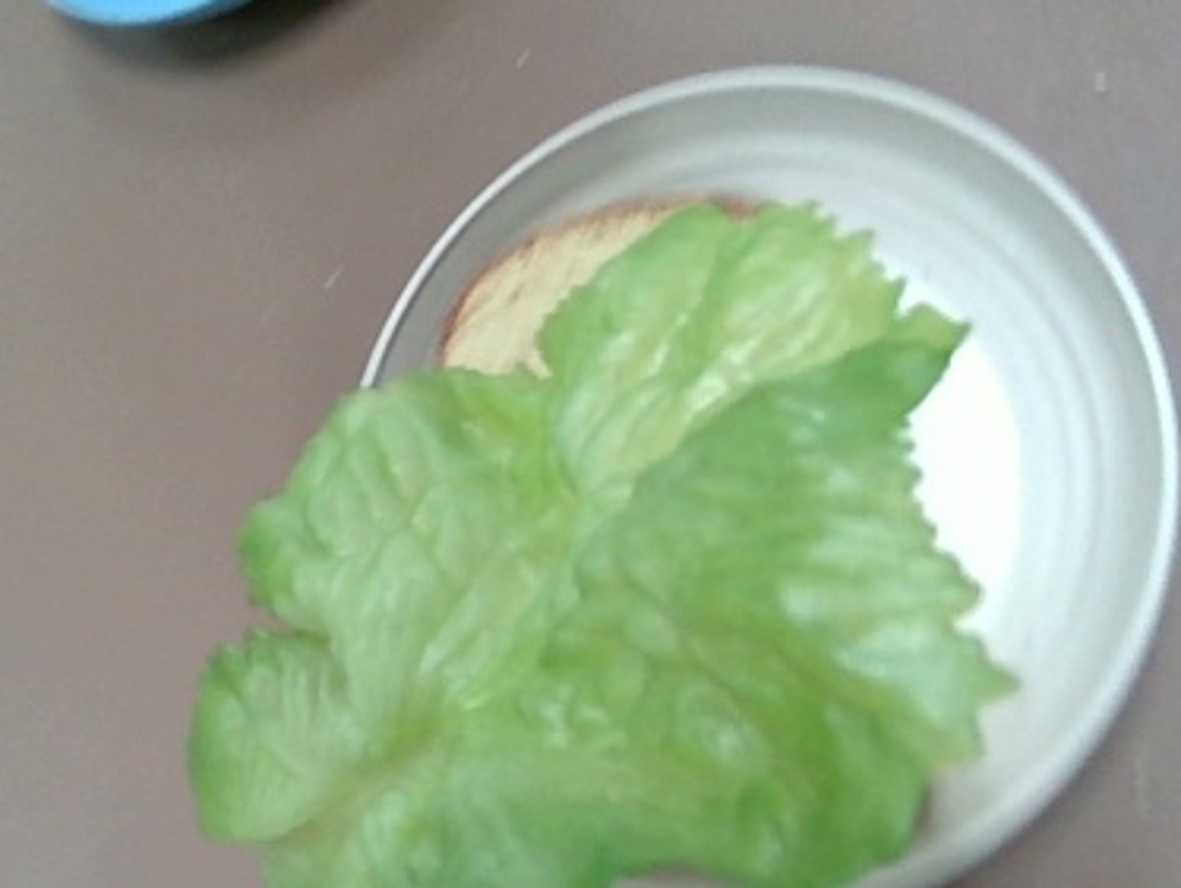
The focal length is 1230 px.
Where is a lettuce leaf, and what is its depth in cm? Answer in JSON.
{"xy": [620, 608], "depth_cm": 14.6}
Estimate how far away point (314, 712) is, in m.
0.16
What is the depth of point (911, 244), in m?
0.28
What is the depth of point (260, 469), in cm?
37.5
